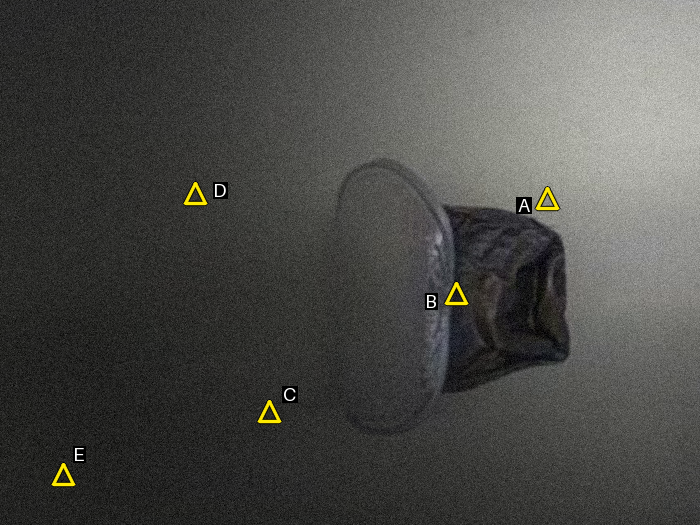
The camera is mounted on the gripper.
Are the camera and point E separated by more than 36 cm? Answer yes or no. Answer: no
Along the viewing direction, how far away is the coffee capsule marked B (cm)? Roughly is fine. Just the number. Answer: 14
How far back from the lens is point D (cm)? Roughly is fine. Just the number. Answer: 16
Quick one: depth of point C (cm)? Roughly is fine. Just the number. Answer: 16
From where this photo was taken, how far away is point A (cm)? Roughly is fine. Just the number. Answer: 16
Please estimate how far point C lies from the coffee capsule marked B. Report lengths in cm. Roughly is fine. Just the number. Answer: 4
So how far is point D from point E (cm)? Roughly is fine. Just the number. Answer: 5
